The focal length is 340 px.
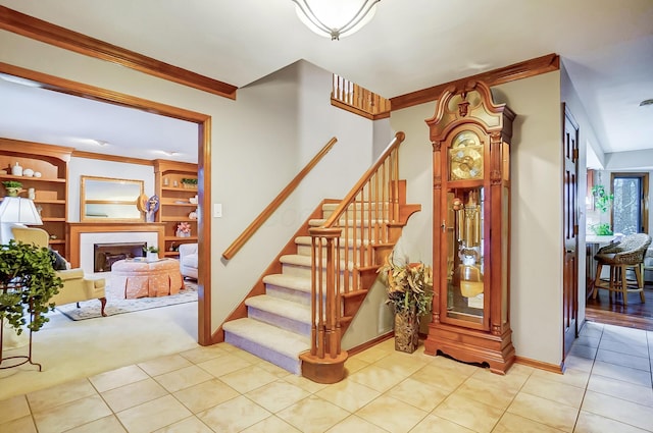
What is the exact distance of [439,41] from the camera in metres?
2.37

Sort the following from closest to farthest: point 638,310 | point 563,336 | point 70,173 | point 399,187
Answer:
1. point 563,336
2. point 399,187
3. point 638,310
4. point 70,173

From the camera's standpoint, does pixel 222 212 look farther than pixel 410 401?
Yes

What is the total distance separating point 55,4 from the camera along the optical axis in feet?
6.55

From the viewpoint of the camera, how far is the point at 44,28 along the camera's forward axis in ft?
7.16

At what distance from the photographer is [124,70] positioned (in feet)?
8.43

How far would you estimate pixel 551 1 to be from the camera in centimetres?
192

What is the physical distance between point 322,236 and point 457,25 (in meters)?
1.65

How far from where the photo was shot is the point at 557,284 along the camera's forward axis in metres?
2.56

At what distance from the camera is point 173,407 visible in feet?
6.73

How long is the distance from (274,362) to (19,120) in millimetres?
4863

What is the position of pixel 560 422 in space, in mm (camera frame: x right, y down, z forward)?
(1315, 1158, 1894)

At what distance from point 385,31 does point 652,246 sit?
7.43m

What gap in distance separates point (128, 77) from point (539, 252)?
136 inches

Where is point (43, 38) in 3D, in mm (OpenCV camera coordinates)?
(-1854, -1169, 2207)

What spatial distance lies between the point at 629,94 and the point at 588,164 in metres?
2.88

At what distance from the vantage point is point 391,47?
2.48 metres

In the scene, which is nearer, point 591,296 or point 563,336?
point 563,336

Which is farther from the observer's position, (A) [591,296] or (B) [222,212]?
(A) [591,296]

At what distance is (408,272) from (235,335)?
1637 mm

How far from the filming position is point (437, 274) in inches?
113

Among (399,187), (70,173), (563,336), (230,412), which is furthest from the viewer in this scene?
(70,173)

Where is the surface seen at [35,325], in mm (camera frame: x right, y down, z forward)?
(-1902, 713, 2201)
